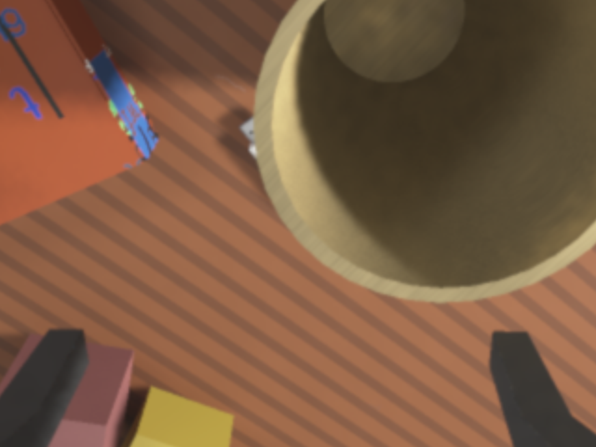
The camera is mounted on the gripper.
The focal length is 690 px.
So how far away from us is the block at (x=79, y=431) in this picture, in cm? 22.3 cm.
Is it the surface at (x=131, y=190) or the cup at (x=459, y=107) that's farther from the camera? The surface at (x=131, y=190).
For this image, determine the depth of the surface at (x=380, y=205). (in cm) 14.2 cm.
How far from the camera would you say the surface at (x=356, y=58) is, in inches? 7.8 in.
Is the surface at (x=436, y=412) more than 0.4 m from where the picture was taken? No.
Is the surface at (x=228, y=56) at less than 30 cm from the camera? Yes.
